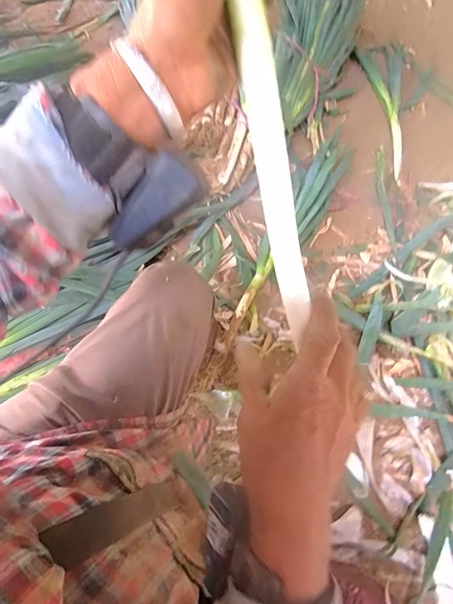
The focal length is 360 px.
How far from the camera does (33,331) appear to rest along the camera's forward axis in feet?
2.489

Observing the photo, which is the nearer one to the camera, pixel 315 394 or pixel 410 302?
pixel 315 394

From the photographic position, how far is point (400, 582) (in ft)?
2.209

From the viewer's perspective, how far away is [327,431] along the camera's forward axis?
9.25 inches

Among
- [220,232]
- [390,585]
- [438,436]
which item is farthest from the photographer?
[220,232]

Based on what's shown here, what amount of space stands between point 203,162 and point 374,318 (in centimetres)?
69.3

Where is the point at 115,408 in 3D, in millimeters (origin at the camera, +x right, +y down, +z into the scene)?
(-127, 122, 418)

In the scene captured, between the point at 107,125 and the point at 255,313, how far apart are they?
0.719 m

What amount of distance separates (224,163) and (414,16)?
171.0 cm

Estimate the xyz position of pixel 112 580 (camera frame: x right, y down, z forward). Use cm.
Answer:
(-8.5, 20.6, 26.9)

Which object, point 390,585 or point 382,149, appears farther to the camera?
point 382,149

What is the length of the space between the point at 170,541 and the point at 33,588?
0.201 meters

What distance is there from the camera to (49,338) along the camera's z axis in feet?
2.539

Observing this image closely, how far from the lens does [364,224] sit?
1.090 meters

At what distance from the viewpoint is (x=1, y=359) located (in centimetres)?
71.1

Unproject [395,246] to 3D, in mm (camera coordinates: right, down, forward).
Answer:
(486, -159, 1045)

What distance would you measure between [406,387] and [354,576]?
388 millimetres

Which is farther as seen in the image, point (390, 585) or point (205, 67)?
point (390, 585)

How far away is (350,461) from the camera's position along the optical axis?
764 mm

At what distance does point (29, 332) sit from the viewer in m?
0.753

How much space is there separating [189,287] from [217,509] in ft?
0.823

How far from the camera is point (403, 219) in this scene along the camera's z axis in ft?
3.502

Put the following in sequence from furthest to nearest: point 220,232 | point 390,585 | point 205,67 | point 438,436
1. point 220,232
2. point 438,436
3. point 390,585
4. point 205,67
